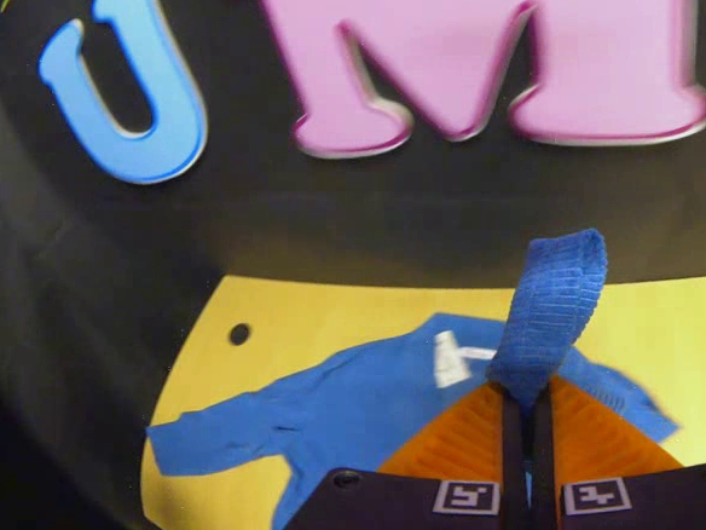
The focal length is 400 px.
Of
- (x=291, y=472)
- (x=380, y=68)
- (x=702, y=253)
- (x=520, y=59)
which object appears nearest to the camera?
(x=520, y=59)

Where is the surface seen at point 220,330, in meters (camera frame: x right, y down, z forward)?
(-0.278, 0.152, 0.748)

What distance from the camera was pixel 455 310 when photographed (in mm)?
565

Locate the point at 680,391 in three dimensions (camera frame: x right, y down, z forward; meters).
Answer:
(0.360, 0.197, 0.319)

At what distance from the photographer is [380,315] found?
620 millimetres

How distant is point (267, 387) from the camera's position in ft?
1.955

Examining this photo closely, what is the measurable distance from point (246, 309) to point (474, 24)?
27.08 inches

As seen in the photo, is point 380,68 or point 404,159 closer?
point 380,68

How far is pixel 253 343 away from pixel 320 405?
21.8 cm

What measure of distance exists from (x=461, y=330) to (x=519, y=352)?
419mm

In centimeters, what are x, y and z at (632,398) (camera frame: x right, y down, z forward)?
(30.1, 19.6, 34.2)

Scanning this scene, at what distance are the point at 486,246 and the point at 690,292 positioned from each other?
31.8 centimetres

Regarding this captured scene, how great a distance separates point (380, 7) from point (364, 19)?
0.018 m

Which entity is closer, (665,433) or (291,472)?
(665,433)

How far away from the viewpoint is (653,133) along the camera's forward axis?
23.0 centimetres

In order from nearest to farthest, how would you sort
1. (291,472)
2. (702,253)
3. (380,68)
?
1. (380,68)
2. (702,253)
3. (291,472)

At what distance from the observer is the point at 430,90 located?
28.5 cm

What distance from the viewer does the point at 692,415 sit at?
0.290m

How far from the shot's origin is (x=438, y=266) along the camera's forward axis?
1.792ft

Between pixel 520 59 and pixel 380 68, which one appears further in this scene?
pixel 380 68

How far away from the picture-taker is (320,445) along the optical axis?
480 mm

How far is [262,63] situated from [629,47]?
32.1cm

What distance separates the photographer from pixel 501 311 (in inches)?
20.78
